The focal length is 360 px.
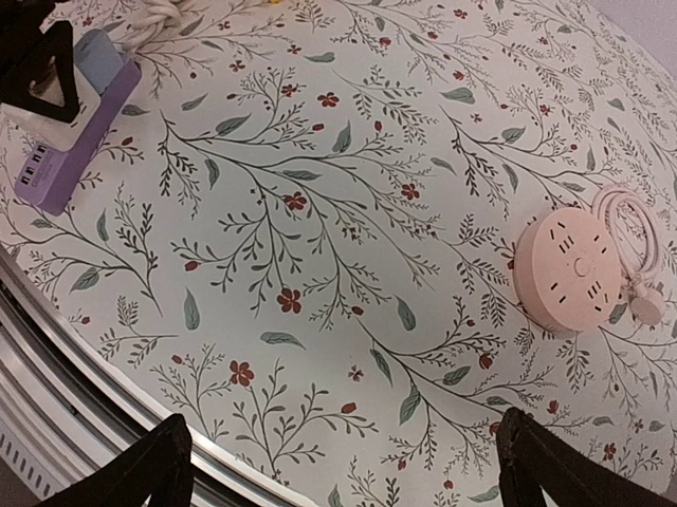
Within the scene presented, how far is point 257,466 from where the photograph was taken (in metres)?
0.225

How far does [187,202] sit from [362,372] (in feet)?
0.600

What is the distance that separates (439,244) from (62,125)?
0.308 metres

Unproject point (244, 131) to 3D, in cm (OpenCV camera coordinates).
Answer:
(-7.8, -9.8, 27.7)

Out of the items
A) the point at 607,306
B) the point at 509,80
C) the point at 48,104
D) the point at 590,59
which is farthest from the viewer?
the point at 590,59

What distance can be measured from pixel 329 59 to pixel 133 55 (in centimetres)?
20.3

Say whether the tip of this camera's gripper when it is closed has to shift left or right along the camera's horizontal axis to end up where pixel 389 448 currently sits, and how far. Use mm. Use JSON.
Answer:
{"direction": "right", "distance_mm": 35}

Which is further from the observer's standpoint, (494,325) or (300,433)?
(494,325)

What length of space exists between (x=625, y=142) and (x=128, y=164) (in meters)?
0.511

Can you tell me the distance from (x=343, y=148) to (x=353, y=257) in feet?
0.289

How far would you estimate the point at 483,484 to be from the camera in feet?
0.756

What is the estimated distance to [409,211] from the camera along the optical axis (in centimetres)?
27.2

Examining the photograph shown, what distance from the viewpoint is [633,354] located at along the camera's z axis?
0.851 ft

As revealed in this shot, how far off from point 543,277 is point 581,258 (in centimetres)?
4.4

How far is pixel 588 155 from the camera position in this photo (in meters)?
0.299

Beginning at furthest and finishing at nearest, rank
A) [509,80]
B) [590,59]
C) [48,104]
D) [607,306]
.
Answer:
[590,59] → [509,80] → [607,306] → [48,104]

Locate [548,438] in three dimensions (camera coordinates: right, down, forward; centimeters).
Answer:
(5.1, 4.6, 7.0)

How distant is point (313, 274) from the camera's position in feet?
0.843

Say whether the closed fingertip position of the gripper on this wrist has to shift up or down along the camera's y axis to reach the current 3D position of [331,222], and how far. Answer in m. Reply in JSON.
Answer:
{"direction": "up", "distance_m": 0.074}

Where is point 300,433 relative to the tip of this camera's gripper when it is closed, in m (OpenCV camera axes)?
(-0.029, 0.076, 0.140)

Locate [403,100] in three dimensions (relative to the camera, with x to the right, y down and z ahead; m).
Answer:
(0.055, -0.131, 0.293)

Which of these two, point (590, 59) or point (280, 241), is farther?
point (590, 59)

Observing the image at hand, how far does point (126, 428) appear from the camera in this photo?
225 millimetres

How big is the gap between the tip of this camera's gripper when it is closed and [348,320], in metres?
0.159

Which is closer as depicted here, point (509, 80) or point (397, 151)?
point (397, 151)

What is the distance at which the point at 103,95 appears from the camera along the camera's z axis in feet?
0.812

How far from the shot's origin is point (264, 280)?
0.254 meters
